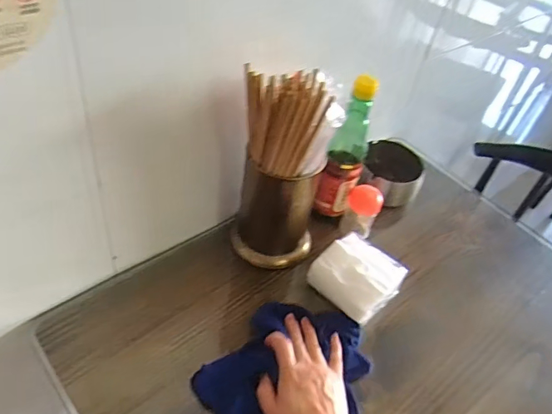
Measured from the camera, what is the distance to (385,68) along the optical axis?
1516 millimetres

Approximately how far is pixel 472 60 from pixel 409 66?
40.4cm

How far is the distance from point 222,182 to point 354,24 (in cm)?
119.8

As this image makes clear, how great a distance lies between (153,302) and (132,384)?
11.4 cm

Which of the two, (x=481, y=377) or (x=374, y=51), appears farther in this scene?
(x=374, y=51)

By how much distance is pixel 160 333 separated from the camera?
57.6 cm

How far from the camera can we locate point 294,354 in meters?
0.534

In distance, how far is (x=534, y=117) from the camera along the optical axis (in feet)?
6.458

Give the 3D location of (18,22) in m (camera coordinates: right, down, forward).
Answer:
(-0.193, -0.139, 0.354)

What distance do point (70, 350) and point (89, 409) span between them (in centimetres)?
7.7

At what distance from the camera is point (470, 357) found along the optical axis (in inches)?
23.93

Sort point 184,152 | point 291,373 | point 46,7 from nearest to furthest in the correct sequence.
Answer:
point 46,7 < point 291,373 < point 184,152

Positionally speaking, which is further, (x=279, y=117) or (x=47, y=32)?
(x=279, y=117)

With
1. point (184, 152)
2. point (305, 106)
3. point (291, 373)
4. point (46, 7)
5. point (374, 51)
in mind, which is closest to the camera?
point (46, 7)

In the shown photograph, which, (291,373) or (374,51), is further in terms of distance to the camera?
(374,51)

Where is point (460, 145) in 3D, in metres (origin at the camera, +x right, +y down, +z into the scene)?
(0.553, -0.185, 1.410)

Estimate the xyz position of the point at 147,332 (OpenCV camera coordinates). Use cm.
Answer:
(-15.7, 15.3, 57.6)

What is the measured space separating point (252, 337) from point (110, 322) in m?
0.174

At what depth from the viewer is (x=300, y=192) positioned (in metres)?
0.596

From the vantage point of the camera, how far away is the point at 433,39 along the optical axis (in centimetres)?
123.8

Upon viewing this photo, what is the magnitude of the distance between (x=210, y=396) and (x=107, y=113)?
1.053 feet

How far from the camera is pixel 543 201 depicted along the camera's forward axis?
1618mm

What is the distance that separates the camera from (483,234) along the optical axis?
2.548 ft
